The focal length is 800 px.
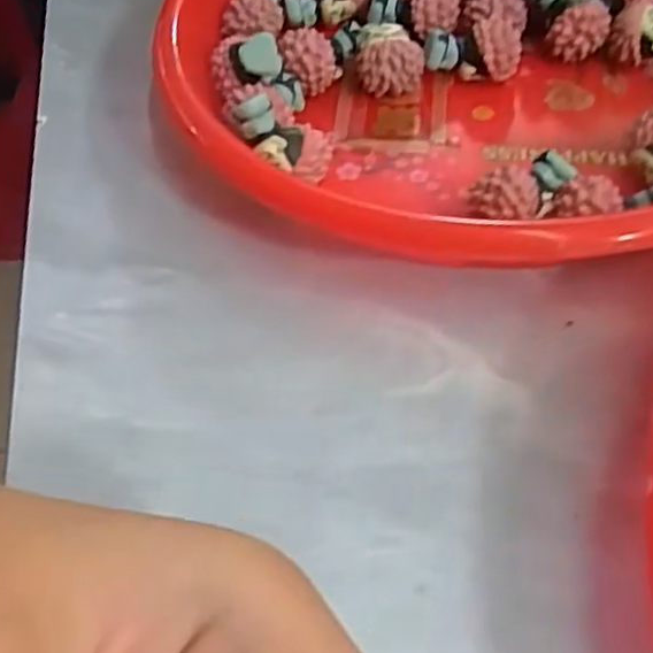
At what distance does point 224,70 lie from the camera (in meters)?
0.24

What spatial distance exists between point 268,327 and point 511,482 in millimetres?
69

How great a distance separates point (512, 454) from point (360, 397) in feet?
0.12

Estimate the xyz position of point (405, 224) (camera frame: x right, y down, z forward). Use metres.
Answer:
(0.018, -0.023, 0.182)

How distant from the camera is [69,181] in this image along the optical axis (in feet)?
0.78

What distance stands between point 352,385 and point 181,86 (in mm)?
98

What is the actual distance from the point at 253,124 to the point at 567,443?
0.369 ft

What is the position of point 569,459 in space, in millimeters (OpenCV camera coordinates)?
(54, 29, 175)

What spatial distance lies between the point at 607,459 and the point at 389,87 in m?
0.13

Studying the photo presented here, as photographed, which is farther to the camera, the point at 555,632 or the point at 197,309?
the point at 197,309

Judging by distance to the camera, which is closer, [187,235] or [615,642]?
[615,642]

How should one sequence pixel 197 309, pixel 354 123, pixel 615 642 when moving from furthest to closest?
pixel 354 123 → pixel 197 309 → pixel 615 642

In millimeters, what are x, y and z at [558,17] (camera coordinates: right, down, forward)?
(73, -97, 242)

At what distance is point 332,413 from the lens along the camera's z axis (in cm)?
18.6

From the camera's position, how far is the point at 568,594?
6.34 inches

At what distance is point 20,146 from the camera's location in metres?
1.23

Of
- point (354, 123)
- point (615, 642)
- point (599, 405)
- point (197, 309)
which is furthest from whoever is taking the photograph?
point (354, 123)

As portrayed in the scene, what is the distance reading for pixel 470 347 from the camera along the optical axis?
0.635 ft

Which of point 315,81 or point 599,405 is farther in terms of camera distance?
point 315,81

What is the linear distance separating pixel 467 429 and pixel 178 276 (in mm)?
85

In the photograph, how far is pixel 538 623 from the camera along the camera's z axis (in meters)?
0.16

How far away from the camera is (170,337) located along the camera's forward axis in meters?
0.20

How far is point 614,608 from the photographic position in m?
0.16
